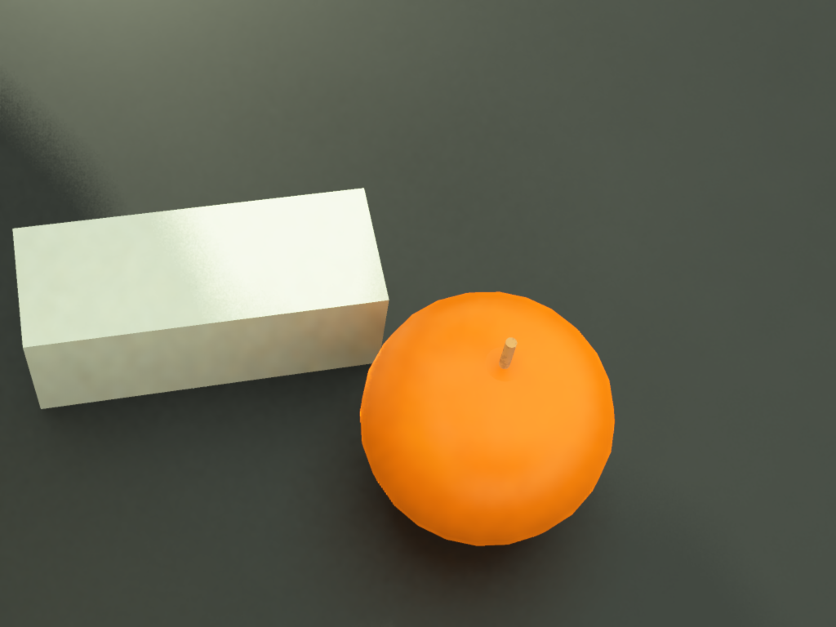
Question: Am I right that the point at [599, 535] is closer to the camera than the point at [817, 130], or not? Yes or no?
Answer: Yes

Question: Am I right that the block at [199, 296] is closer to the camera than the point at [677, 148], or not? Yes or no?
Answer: Yes

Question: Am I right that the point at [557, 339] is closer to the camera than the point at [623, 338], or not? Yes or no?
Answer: Yes

